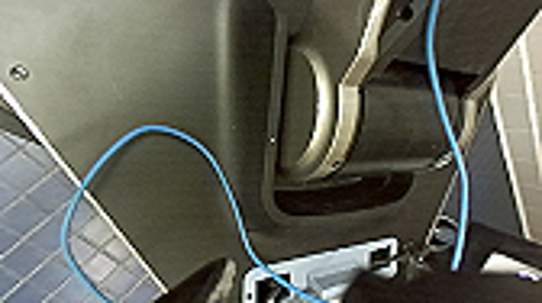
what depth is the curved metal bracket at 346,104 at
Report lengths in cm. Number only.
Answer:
19.9
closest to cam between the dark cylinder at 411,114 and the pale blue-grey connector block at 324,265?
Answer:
dark cylinder
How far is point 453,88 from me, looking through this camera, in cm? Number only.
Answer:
25.4
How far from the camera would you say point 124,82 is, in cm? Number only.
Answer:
21.7
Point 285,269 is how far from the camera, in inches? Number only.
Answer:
11.7
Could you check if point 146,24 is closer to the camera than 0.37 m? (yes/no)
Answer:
Yes.
